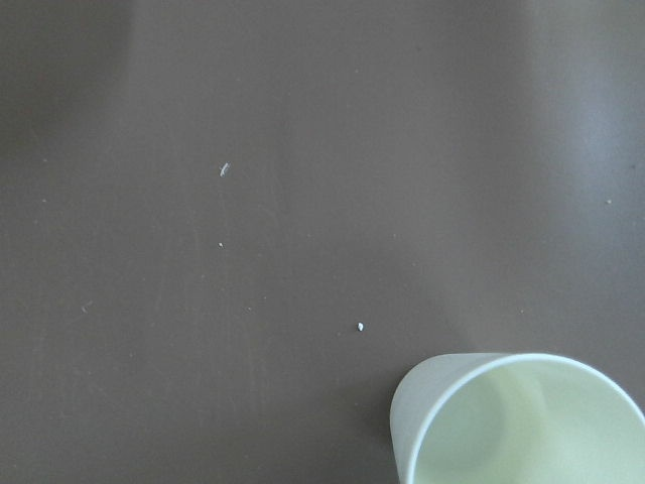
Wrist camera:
the point at x=91, y=160 camera distance (inches):
8.9
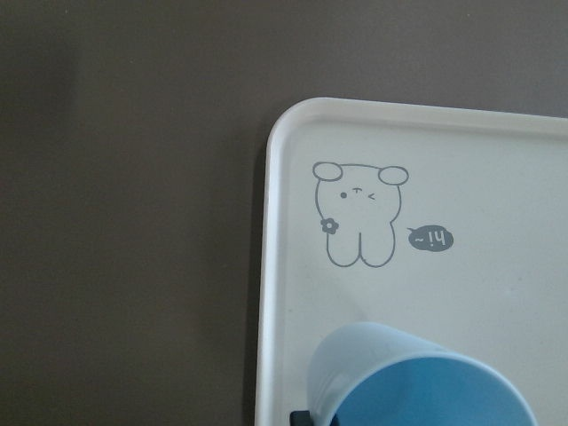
the point at x=351, y=152 camera distance (inches):
10.1
